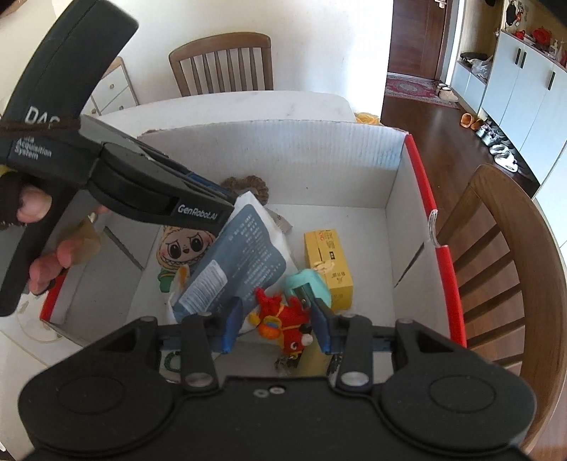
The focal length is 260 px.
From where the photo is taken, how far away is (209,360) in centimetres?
6.6

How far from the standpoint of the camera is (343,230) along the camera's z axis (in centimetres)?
27.8

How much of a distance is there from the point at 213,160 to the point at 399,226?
198 mm

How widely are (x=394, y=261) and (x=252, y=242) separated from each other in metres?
0.146

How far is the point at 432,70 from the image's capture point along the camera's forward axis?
6.694 ft

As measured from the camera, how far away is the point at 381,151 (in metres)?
0.225

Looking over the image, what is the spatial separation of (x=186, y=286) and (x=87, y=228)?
0.065 meters

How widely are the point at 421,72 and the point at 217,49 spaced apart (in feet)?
7.877

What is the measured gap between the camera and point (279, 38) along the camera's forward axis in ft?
2.933

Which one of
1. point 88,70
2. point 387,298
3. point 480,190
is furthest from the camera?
point 480,190

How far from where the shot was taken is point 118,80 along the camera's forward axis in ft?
3.119

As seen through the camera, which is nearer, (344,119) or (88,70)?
(88,70)

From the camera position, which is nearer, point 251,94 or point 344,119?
point 344,119

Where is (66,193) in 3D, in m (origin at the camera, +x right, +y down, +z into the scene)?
(-0.092, -0.022, 0.086)

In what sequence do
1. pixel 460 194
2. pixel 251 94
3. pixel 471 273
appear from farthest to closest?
pixel 460 194
pixel 471 273
pixel 251 94

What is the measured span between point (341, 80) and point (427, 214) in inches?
45.82

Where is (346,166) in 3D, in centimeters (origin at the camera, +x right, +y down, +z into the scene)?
(6.8, -7.5, 24.9)

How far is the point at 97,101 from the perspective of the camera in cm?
84.8

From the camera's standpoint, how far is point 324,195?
287 millimetres

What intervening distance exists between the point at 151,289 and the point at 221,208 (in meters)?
0.172

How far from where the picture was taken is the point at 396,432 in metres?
0.038

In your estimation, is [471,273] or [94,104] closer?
[94,104]

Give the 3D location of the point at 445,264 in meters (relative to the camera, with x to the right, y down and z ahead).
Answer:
(0.100, 0.013, 0.135)
